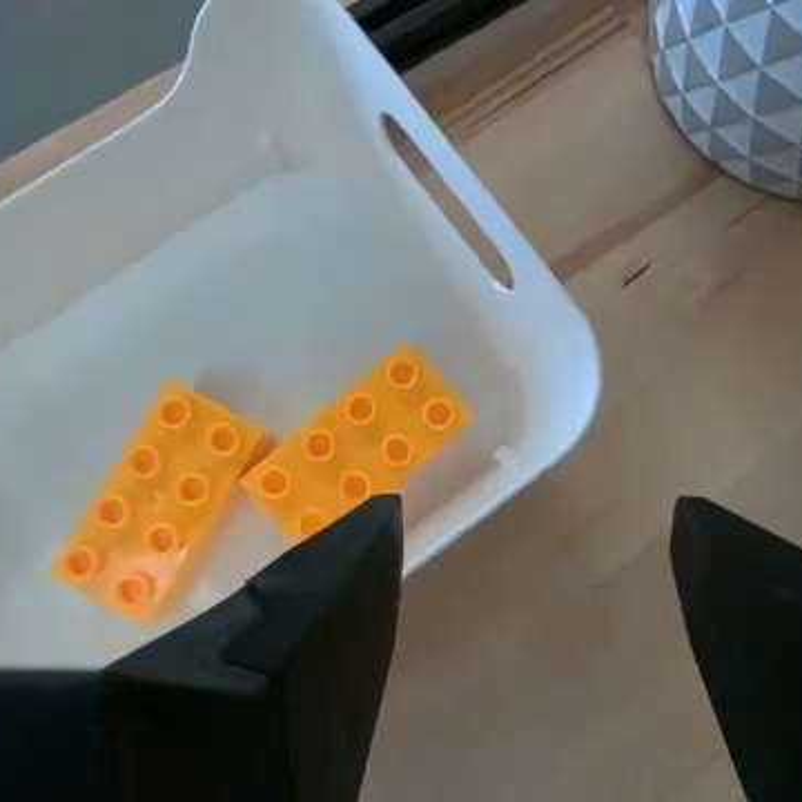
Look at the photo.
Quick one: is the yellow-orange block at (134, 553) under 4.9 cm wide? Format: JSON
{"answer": true}

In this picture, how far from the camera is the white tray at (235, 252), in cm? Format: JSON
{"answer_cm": 23.9}

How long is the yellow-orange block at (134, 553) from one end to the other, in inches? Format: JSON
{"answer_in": 2.5}

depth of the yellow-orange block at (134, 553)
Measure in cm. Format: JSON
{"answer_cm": 20.2}

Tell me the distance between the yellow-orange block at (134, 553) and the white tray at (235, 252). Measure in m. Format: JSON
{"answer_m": 0.101}

